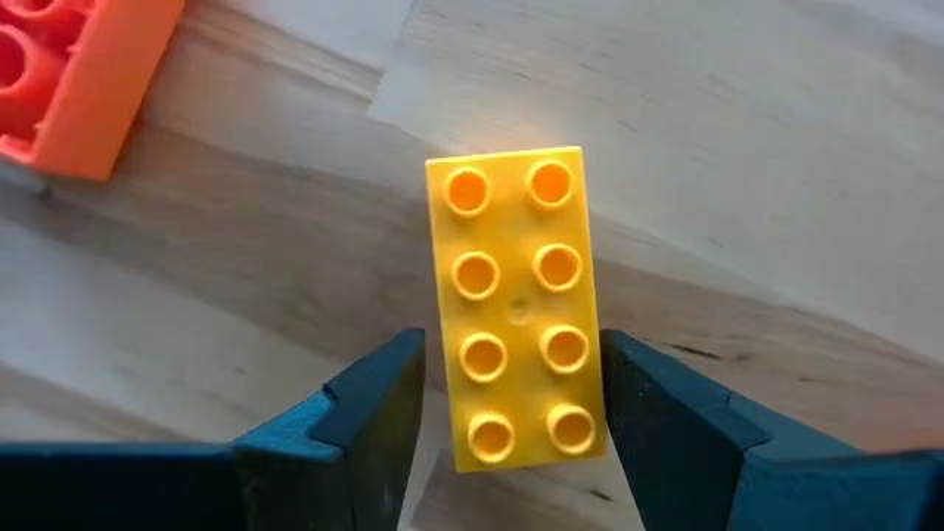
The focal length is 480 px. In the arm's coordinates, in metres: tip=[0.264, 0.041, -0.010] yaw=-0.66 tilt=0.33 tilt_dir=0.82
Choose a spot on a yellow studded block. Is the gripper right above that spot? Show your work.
Yellow studded block: pixel (512, 252)
Spot straight below the gripper: (518, 353)
Offset right in the picture ≈ -0.003 m
Offset up in the picture ≈ 0.022 m
Picture right, in the arm's axes = (cos(yaw), sin(yaw)) = (cos(-0.66), sin(-0.66)) = (0.790, -0.613)
Picture up, in the arm's axes = (-sin(yaw), cos(yaw)) = (0.613, 0.790)
Move = offset right × picture right + offset up × picture up = -0.003 × (0.790, -0.613) + 0.022 × (0.613, 0.790) = (0.011, 0.019) m
Goal = tip + move = (0.264, 0.041) + (0.011, 0.019) = (0.275, 0.060) m
Length of the move = √(0.011² + 0.019²) = 0.022 m
Lined up (within 0.02 m)? 0.022 ≥ 0.02, so no
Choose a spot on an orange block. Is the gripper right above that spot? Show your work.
Orange block: pixel (83, 46)
Spot straight below the gripper: (518, 353)
Offset right in the picture ≈ -0.083 m
Offset up in the picture ≈ 0.062 m
Picture right, in the arm's axes = (cos(yaw), sin(yaw)) = (cos(-0.66), sin(-0.66)) = (0.790, -0.613)
Picture up, in the arm's axes = (-sin(yaw), cos(yaw)) = (0.613, 0.790)
Move = offset right × picture right + offset up × picture up = -0.083 × (0.790, -0.613) + 0.062 × (0.613, 0.790) = (-0.028, 0.100) m
Goal = tip + move = (0.264, 0.041) + (-0.028, 0.100) = (0.236, 0.141) m
Length of the move = √((-0.028)² + 0.100²) = 0.104 m
Lined up (within 0.02 m)? 0.104 ≥ 0.02, so no
